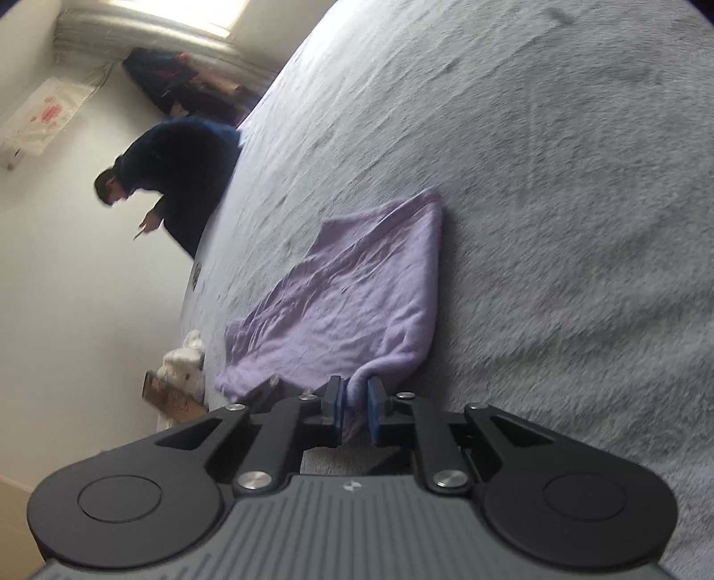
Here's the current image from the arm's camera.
> Who's closer to the camera, the point at column 464, row 196 or the point at column 231, row 200?
1. the point at column 231, row 200
2. the point at column 464, row 196
2.
> How far is it from the point at column 185, row 308 over to the point at column 231, row 200?
1. 0.51 m
2. 0.76 m
1.
> Next: the point at column 185, row 308 or the point at column 600, row 257, which is closer to the camera?
1. the point at column 185, row 308
2. the point at column 600, row 257
2.
> When you look at this photo, can you tell me which of the two, the point at column 214, row 376 or the point at column 173, row 152, is positioned farther away from the camera that took it?
1. the point at column 214, row 376
2. the point at column 173, row 152
2.
> From the camera, how far is the point at column 264, row 86?
1. 2.18 m
2. 4.33 m
1.
> Tell me the distance between the point at column 173, row 152 and the point at column 264, row 86.
1. 1.43 m
2. 0.16 m
3. 0.33 m
4. 0.68 m
1.
